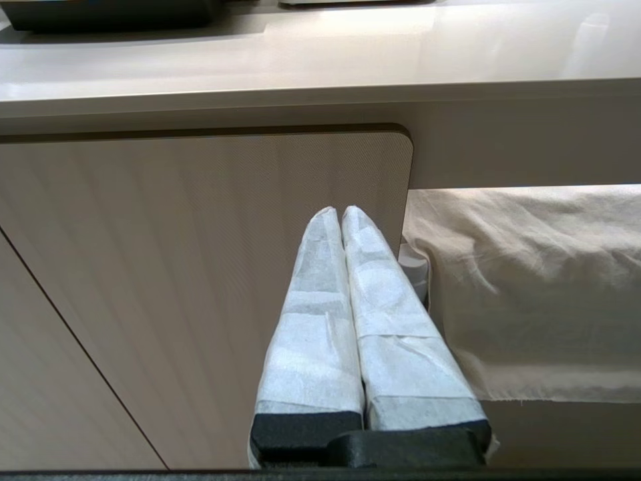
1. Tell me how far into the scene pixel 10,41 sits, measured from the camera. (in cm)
Around 46.1 cm.
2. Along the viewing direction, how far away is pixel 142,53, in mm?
417 mm from the camera.
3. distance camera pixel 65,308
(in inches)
Around 20.6 in.
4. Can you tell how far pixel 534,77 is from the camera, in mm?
Estimated at 351 mm.
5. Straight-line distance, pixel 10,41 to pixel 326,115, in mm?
Roughly 371 mm.
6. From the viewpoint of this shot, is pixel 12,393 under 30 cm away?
no
